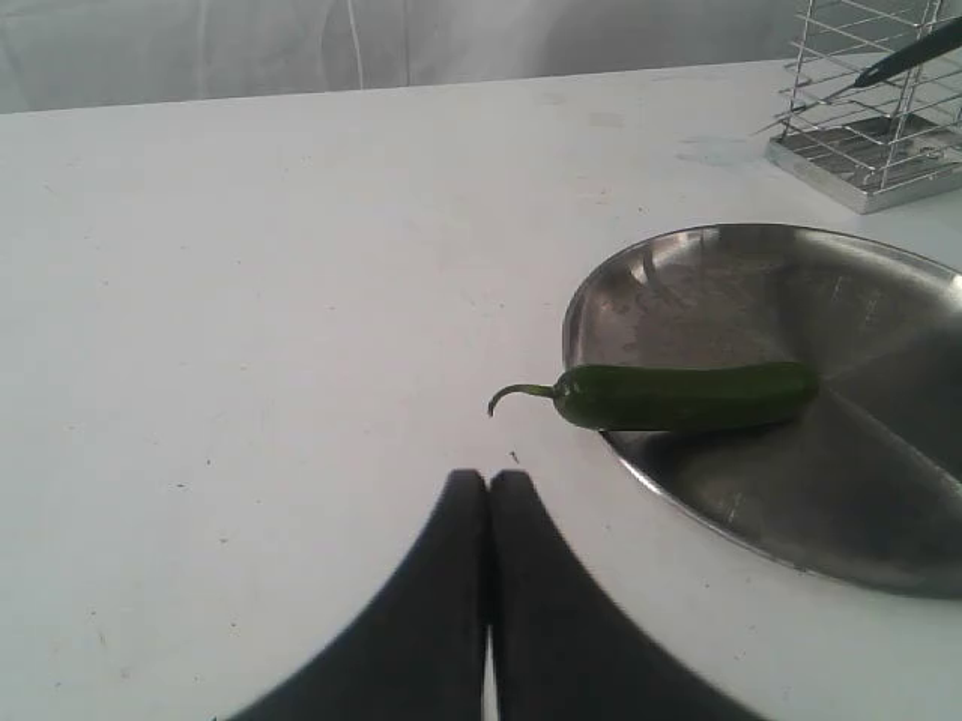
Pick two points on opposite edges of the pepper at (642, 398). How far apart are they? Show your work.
True size ≈ 14.7 cm
Endpoints: (490, 401), (812, 396)
Size in the image = √((812 - 490)² + (401 - 396)²) = 322 px
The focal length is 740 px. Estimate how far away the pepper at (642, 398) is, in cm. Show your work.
Depth = focal length × true size / size in the image = 740 × 14.7 / 322 = 33.8 cm
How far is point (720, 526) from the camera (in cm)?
28.9
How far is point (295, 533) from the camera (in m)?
0.296
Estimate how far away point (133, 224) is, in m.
0.497
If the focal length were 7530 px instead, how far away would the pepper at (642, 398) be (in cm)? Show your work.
Depth = focal length × true size / size in the image = 7530 × 14.7 / 322 = 343.8 cm
